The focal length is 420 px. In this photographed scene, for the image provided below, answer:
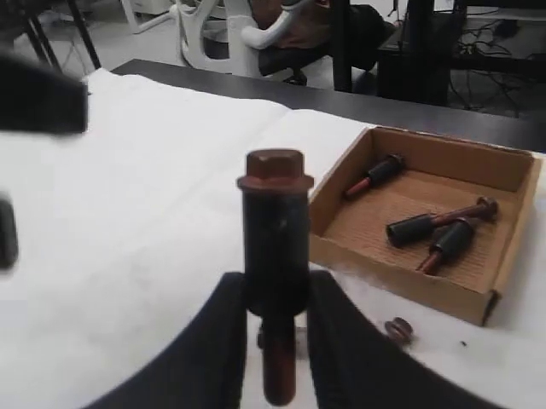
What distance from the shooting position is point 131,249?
398mm

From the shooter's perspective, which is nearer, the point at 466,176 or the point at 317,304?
the point at 317,304

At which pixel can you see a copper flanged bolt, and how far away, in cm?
(274, 166), 10.6 cm

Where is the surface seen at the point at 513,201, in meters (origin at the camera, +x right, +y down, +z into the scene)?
(0.211, 0.013, 0.373)

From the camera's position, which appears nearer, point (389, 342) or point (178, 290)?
point (389, 342)

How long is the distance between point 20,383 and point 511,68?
6.799 feet

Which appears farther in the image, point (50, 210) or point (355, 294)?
point (50, 210)

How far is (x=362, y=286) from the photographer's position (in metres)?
0.330

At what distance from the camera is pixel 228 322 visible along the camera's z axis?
88 mm

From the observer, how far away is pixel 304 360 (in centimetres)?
29.0

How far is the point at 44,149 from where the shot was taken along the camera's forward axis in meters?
0.576

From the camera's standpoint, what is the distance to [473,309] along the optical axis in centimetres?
28.3

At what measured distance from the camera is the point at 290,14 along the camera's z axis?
1.319m

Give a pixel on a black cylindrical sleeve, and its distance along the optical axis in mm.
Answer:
(274, 247), 108 mm

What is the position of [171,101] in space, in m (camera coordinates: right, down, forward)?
(-0.156, -0.129, 0.638)

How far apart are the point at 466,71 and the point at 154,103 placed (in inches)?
69.75

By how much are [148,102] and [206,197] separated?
0.275 m

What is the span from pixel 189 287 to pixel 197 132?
25.8 centimetres

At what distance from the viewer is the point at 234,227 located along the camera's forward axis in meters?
0.401
